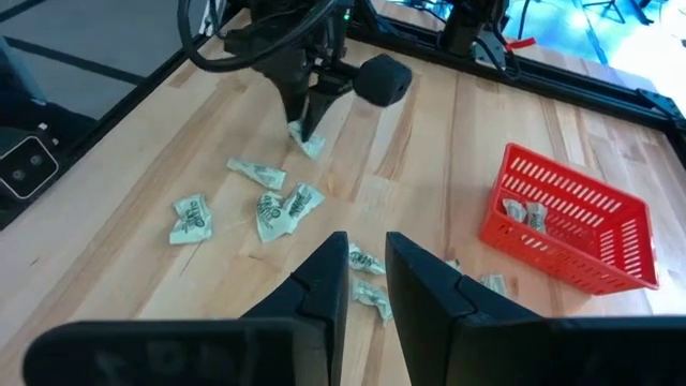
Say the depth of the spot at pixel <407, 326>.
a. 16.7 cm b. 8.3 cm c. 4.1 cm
b. 8.3 cm

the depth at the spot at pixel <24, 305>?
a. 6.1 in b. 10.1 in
b. 10.1 in

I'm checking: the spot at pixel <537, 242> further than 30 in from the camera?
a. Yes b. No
b. No

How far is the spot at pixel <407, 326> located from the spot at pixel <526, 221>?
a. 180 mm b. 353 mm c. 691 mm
b. 353 mm

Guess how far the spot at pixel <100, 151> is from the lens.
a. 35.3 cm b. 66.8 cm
a. 35.3 cm

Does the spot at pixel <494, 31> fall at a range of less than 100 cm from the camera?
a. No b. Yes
b. Yes

